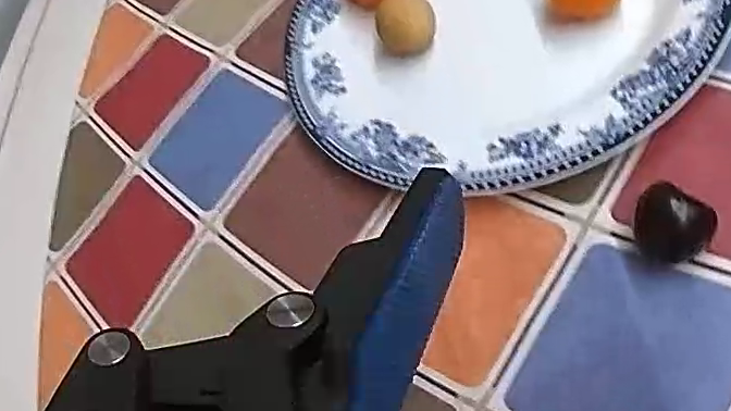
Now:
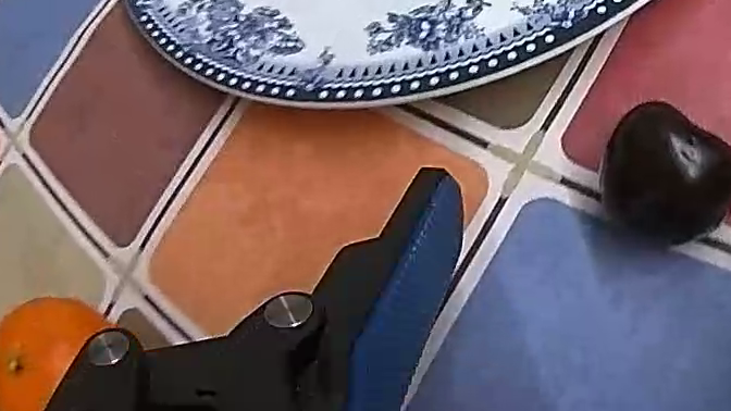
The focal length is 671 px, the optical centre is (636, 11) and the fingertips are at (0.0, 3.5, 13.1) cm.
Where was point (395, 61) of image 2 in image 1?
[506, 166]
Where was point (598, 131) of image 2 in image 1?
[631, 202]
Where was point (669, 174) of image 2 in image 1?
[669, 222]
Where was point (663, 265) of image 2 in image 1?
[670, 279]
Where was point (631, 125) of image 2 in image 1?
[648, 195]
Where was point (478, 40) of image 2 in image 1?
[557, 152]
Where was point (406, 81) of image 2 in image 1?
[514, 178]
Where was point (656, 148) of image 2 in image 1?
[661, 207]
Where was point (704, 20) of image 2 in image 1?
[697, 133]
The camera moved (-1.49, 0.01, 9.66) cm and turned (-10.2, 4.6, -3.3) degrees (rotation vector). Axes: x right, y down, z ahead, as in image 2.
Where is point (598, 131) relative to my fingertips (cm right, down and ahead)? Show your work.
In image 1: (631, 202)
Lens distortion: too large to triangulate
Depth by eye ≈ 14.4 cm
Right of the camera = (x − centre x) × depth / focal length = (598 − 636) × 14.4 / 671 = -0.8 cm
Down from the camera = (y − centre y) × depth / focal length = (131 − 11) × 14.4 / 671 = 2.6 cm
Offset = (right, down, depth) − fingertips = (-0.8, 2.6, 14.4) − (0.0, 3.5, 13.1) = (-0.8, -0.9, 1.3) cm
Between the fingers? no
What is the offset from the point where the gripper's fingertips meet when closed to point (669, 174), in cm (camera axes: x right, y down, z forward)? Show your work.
In image 1: (669, 222)
Lens distortion: too large to triangulate
Depth by eye ≈ 11.7 cm
Right of the camera = (x − centre x) × depth / focal length = (669 − 636) × 11.7 / 671 = 0.6 cm
Down from the camera = (y − centre y) × depth / focal length = (174 − 11) × 11.7 / 671 = 2.8 cm
Offset = (right, down, depth) − fingertips = (0.6, 2.8, 11.7) − (0.0, 3.5, 13.1) = (0.6, -0.7, -1.4) cm
Between the fingers? yes
